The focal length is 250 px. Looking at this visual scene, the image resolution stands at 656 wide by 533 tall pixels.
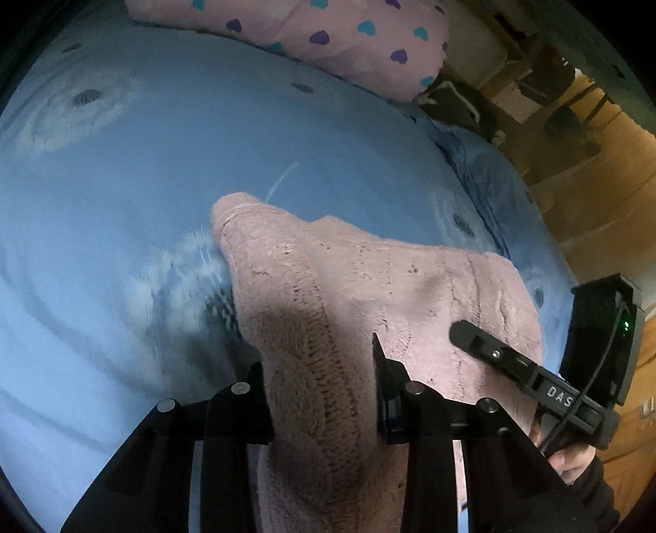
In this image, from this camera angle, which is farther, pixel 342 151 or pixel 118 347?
pixel 342 151

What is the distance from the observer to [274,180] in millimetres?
217

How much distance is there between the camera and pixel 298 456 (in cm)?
6.2

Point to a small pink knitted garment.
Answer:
[369,279]

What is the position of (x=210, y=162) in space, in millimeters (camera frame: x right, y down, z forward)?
(-102, -97, 188)

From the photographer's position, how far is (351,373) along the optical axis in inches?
3.27

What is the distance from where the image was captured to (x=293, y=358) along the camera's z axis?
0.083m

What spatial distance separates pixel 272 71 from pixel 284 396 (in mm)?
504

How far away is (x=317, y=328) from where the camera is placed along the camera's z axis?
90mm

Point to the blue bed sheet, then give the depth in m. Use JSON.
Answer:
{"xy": [143, 172], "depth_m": 0.150}

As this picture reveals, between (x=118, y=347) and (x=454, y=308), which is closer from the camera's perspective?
(x=118, y=347)

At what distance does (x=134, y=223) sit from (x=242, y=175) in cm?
10.3

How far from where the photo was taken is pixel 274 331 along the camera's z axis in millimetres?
91

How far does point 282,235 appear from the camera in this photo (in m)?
0.118

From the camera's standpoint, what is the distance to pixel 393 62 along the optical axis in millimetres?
414

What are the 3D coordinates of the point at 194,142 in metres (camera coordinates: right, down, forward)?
(-0.124, -0.122, 0.189)

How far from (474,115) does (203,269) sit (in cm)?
116.4

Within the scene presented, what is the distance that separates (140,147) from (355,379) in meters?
0.240

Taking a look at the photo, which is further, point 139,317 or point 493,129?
point 493,129
